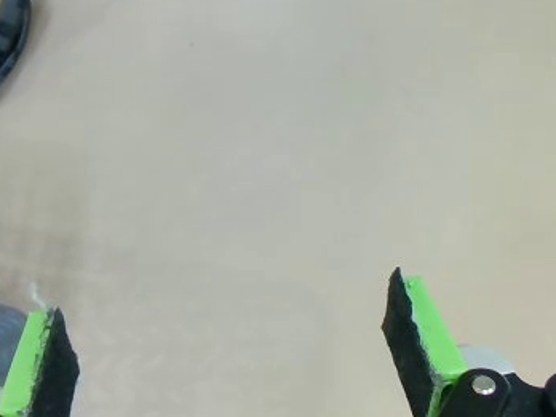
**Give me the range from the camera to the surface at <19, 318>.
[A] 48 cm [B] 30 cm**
[B] 30 cm

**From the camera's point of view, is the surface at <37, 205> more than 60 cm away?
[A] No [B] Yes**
[A] No

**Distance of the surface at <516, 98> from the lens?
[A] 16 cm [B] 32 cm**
[B] 32 cm

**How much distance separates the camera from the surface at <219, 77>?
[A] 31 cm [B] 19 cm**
[A] 31 cm

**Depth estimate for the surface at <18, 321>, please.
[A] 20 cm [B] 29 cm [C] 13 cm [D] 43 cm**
[B] 29 cm

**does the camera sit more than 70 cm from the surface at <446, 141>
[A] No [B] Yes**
[A] No

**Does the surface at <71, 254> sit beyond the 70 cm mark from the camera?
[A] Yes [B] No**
[B] No

